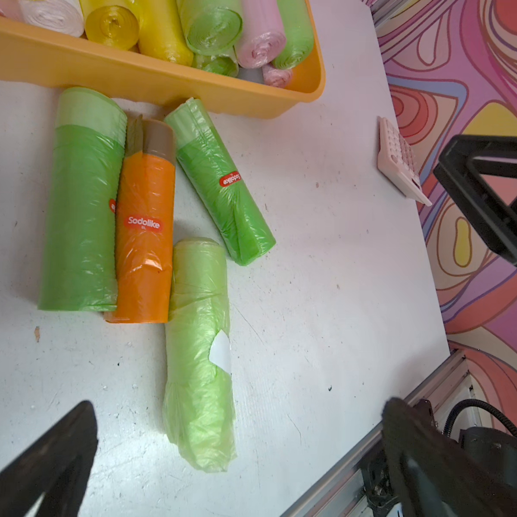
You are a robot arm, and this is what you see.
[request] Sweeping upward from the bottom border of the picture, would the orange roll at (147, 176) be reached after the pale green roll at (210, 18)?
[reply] No
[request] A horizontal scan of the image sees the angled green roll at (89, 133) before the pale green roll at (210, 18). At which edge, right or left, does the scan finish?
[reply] Right
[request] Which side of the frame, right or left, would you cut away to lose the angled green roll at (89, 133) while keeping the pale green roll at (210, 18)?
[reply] Left
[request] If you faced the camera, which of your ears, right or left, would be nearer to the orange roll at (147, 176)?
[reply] Right
